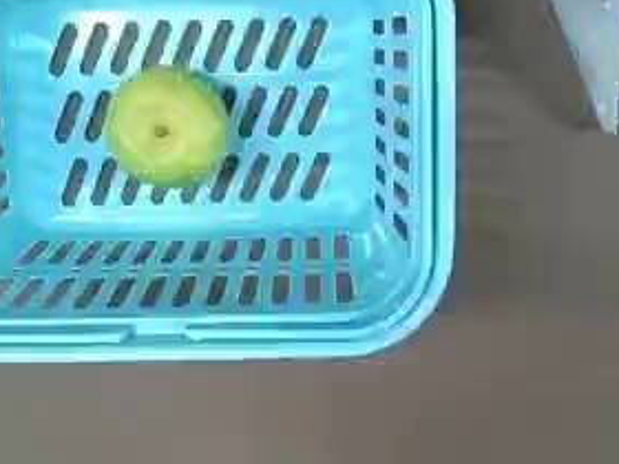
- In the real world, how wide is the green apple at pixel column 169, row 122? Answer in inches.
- 3.1in
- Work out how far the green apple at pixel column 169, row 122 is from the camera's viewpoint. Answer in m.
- 0.550m
